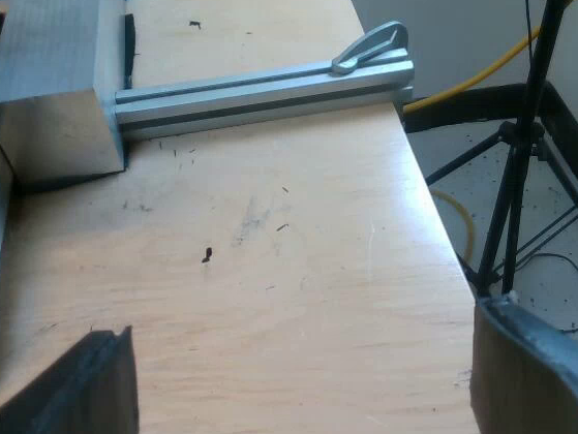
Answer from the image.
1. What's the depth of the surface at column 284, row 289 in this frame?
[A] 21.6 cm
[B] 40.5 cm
B
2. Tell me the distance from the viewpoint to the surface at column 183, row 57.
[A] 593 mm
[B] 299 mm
A
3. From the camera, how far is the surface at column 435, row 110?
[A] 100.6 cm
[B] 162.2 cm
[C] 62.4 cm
B
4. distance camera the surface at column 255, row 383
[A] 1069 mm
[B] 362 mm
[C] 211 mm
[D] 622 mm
B
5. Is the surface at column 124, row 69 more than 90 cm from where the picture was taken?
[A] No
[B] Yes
A
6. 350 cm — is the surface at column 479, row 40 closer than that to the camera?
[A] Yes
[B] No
A
